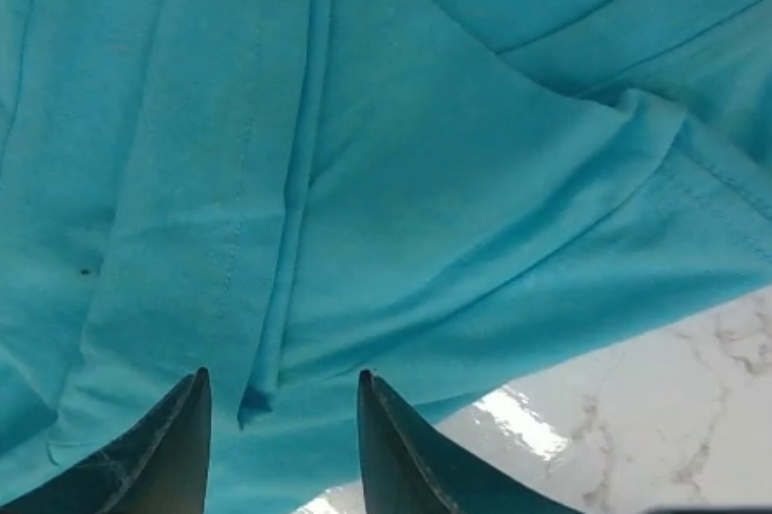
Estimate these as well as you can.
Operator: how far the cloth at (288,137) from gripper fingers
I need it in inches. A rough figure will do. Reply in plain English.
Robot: From the end effector fingertips to the cloth at (288,137) it is 3 in.
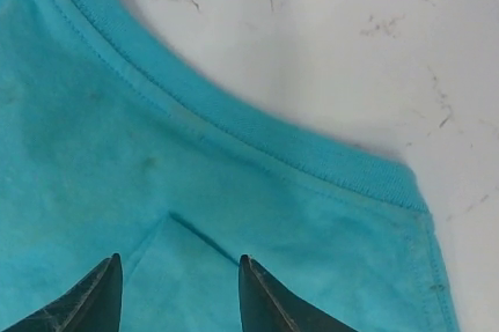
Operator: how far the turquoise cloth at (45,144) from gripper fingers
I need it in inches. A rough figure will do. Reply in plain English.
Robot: From the end effector fingertips to the turquoise cloth at (45,144) it is 3 in.
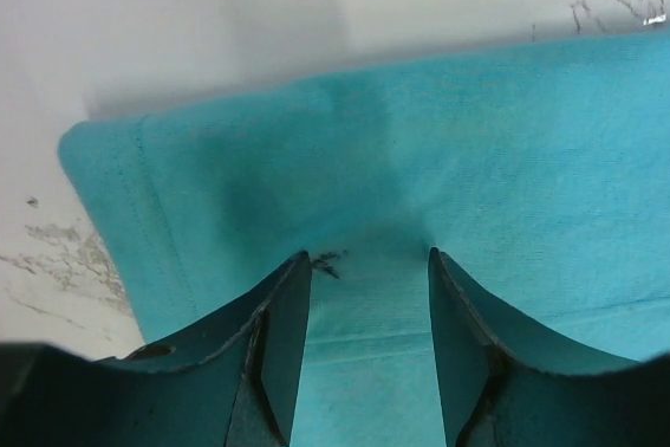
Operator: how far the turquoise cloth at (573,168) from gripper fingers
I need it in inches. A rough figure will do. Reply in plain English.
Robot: From the end effector fingertips to the turquoise cloth at (573,168) it is 3 in.
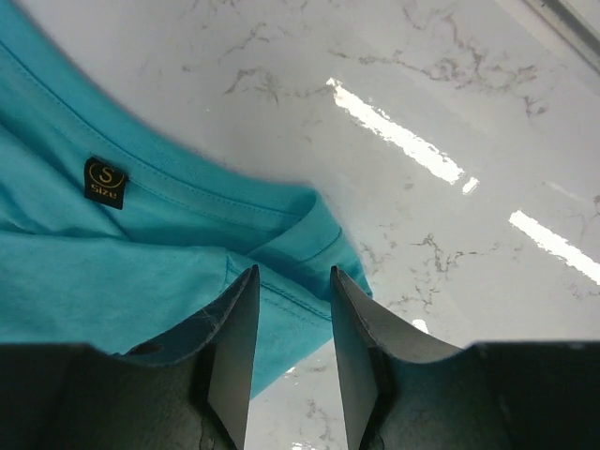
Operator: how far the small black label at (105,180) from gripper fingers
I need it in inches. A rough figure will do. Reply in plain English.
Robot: From the end effector fingertips to the small black label at (105,180) it is 3 in.
